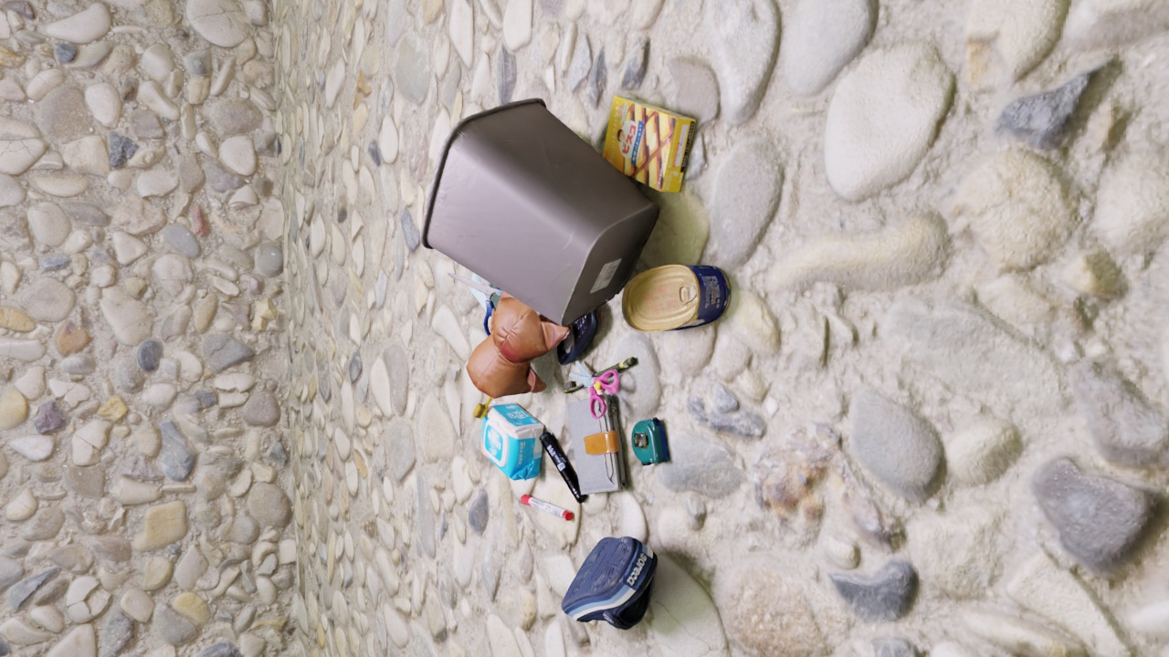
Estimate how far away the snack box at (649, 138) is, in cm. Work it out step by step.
Edges: (605, 132), (689, 151)
Physical size parallel to the image plane ≈ 10.4 cm
Apparent size = sqrt((689 - 605)^2 + (151 - 132)^2) = 86 px
Focal length ≈ 840 px
Depth = focal length * physical size / apparent size = 840 * 10.4 / 86 = 101.6 cm
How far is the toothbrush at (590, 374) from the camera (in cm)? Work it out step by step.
Edges: (563, 386), (637, 357)
Physical size parallel to the image plane ≈ 10.9 cm
Apparent size = sqrt((637 - 563)^2 + (386 - 357)^2) = 79 px
Depth = focal length * physical size / apparent size = 840 * 10.9 / 79 = 115.9 cm
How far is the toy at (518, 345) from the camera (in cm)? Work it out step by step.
Edges: (535, 311), (490, 397)
Physical size parallel to the image plane ≈ 14.3 cm
Apparent size = sqrt((535 - 490)^2 + (397 - 311)^2) = 97 px
Depth = focal length * physical size / apparent size = 840 * 14.3 / 97 = 123.8 cm
